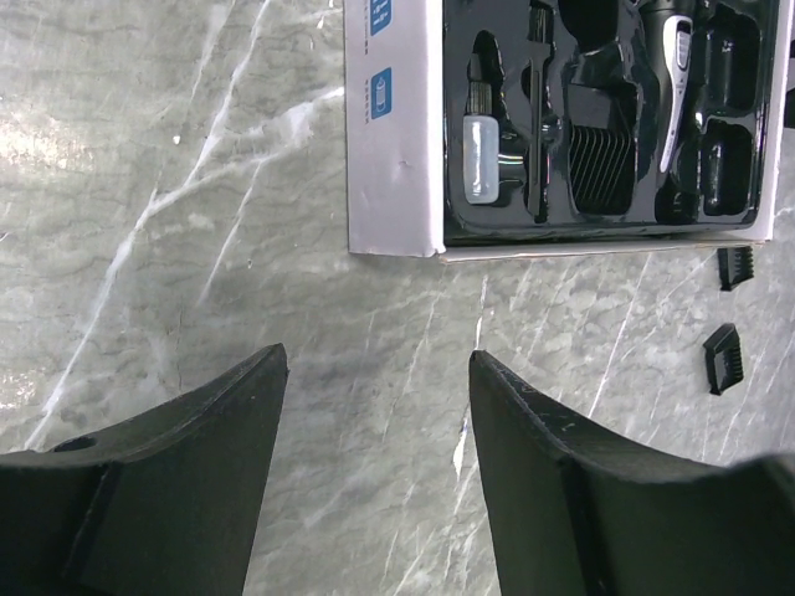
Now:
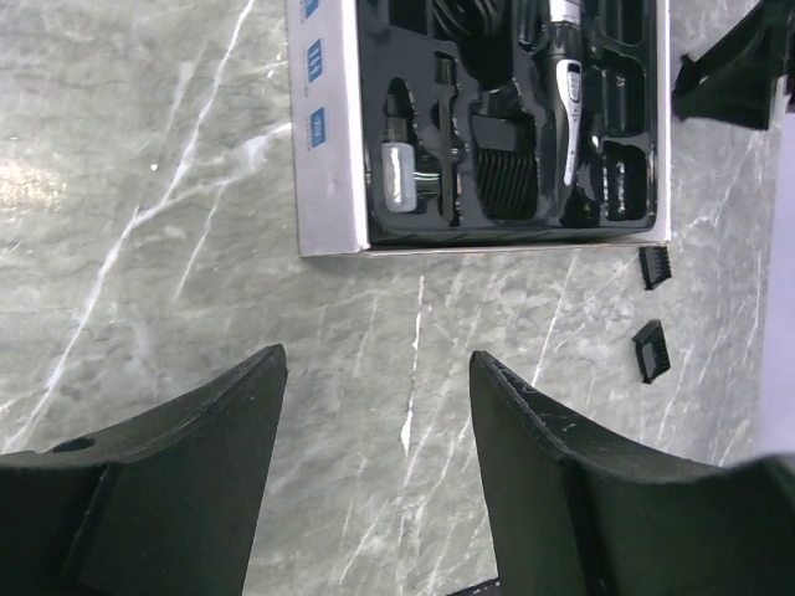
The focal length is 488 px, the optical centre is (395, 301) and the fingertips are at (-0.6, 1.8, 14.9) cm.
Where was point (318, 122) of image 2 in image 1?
[382, 86]
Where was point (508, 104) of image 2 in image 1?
[608, 71]
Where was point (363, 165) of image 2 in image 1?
[442, 144]
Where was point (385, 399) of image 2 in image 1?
[438, 417]
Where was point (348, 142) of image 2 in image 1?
[425, 113]
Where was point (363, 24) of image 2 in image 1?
out of view
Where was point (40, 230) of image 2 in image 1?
[33, 217]
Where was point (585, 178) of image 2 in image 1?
[676, 162]
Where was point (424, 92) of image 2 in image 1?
[514, 52]
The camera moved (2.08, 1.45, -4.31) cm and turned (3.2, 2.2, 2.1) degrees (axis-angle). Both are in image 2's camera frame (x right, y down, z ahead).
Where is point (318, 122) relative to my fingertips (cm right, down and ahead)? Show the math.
Same point in image 1: (382, 86)
Lens distortion: small
Without the rotation = (382, 86) rotated by (-3.2, -2.2, -2.1) degrees = (357, 118)
Disparity in x = 357 − 318 = 39 px
Pixels from centre = 357 − 395 = -38 px
Depth = (focal length × move right − pixels from centre × move ahead) / disparity = (488 × 2.08 − (-38) × (-4.31)) / 39 = (1015.04 − 163.78) / 39 = 851.26 / 39 = 21.8 cm
Right of the camera = (x − centre x) × depth / focal length = (318 − 395) × 21.8 / 488 = -3.4 cm
Down from the camera = (y − centre y) × depth / focal length = (122 − 301) × 21.8 / 488 = -8.0 cm
From the fingertips = (right, down, depth) − fingertips = (-3.4, -8.0, 21.8) − (-0.6, 1.8, 14.9) = (-2.8, -9.8, 6.9) cm
Is that point where the fingertips would close? no
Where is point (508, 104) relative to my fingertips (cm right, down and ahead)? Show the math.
Same point in image 1: (608, 71)
Lens distortion: small
Without the rotation = (608, 71) rotated by (-3.2, -2.2, -2.1) degrees = (574, 100)
Disparity in x = 574 − 508 = 66 px
Pixels from centre = 574 − 395 = 179 px
Depth = (focal length × move right − pixels from centre × move ahead) / disparity = (488 × 2.08 − 179 × (-4.31)) / 66 = (1015.04 − (-771.49)) / 66 = 1786.53 / 66 = 27.1 cm
Right of the camera = (x − centre x) × depth / focal length = (508 − 395) × 27.1 / 488 = 6.3 cm
Down from the camera = (y − centre y) × depth / focal length = (104 − 301) × 27.1 / 488 = -10.9 cm
From the fingertips = (right, down, depth) − fingertips = (6.3, -10.9, 27.1) − (-0.6, 1.8, 14.9) = (6.9, -12.7, 12.2) cm
Is that point where the fingertips would close? no
